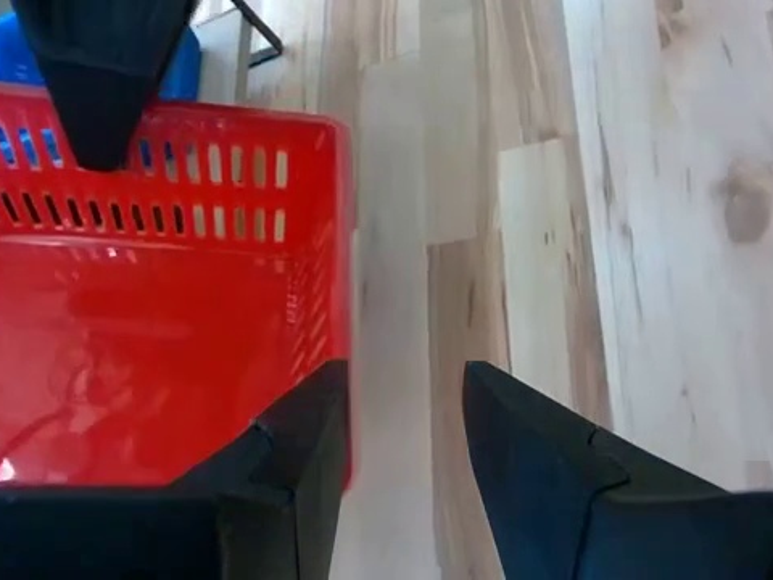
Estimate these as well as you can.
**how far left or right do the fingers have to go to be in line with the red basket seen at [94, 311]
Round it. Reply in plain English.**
In the left-right direction, the red basket seen at [94, 311] is displaced from the claw by 12 cm left.

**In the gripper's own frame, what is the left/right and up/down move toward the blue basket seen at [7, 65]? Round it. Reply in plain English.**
The alignment correction needed for the blue basket seen at [7, 65] in the gripper's own frame is 27 cm left and 8 cm up.

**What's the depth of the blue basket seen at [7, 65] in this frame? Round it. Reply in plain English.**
Relative to the camera, the blue basket seen at [7, 65] sits at a depth of 36 cm.

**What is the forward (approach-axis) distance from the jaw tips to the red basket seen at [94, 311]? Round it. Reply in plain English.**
The along-axis distance from the fingertips to the red basket seen at [94, 311] works out to 10 cm.

